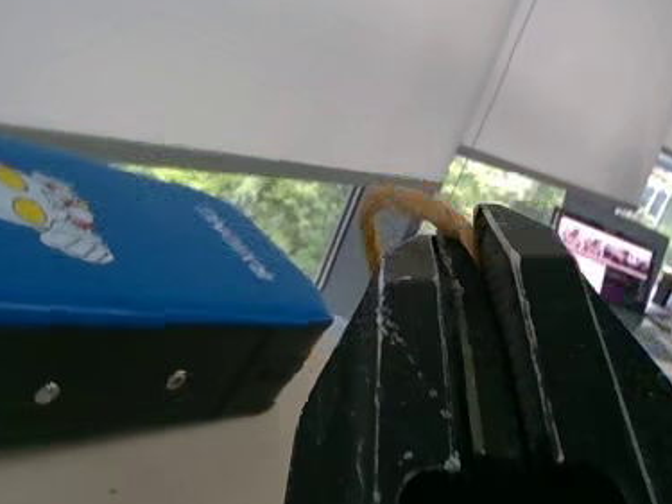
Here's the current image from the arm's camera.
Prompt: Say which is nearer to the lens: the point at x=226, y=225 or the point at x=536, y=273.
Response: the point at x=536, y=273

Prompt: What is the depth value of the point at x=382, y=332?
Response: 6.6 centimeters

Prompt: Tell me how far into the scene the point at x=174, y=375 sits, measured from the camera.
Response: 45.0 centimeters

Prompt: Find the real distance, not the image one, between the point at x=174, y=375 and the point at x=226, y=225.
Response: 16.3 centimeters

